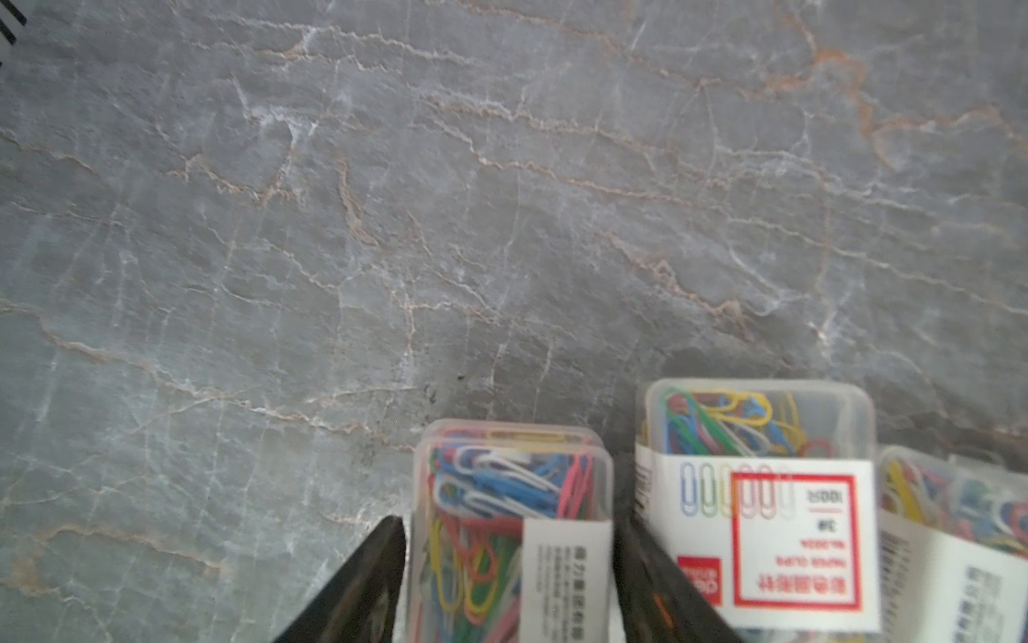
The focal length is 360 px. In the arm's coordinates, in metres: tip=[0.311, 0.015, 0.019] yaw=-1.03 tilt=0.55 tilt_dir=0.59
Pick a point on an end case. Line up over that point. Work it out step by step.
End case: at (501, 478)
Going straight down, the gripper lands at: (511, 528)
Offset right in the image ≈ -0.002 m
Offset up in the image ≈ 0.016 m
Image right, in the arm's axes = (cos(yaw), sin(yaw)) = (cos(-1.03), sin(-1.03)) = (0.515, -0.857)
Image up, in the arm's axes = (-sin(yaw), cos(yaw)) = (0.857, 0.515)
Move = offset right × image right + offset up × image up = -0.002 × (0.515, -0.857) + 0.016 × (0.857, 0.515) = (0.013, 0.010) m
Target = tip + move = (0.311, 0.015) + (0.013, 0.010) = (0.324, 0.025) m
Distance to move = √(0.013² + 0.010²) = 0.016 m
Lined up before moving (within 0.02 m)? 0.016 < 0.02, so yes
